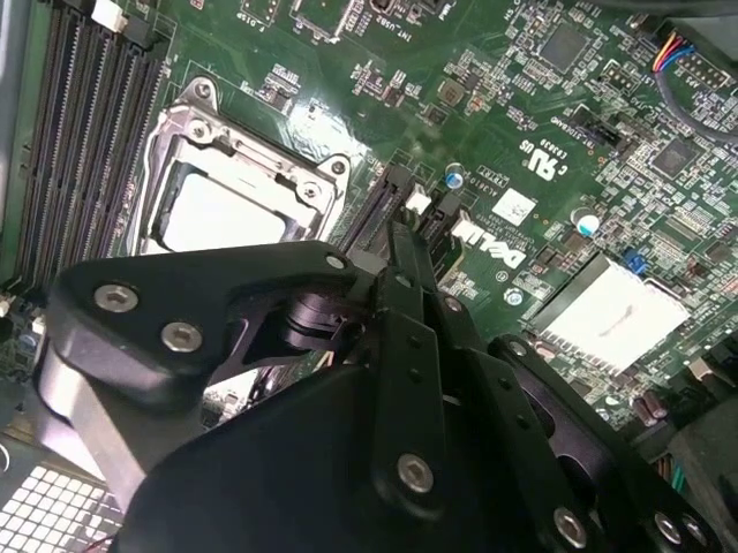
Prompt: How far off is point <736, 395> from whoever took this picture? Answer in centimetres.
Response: About 18.7 centimetres.

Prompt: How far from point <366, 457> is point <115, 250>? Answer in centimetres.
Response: About 18.4 centimetres.

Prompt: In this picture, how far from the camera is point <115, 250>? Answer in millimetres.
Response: About 206 millimetres.

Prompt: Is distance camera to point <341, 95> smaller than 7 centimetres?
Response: No.

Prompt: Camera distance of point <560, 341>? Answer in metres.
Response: About 0.201 metres.

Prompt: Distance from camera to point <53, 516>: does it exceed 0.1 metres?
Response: Yes.

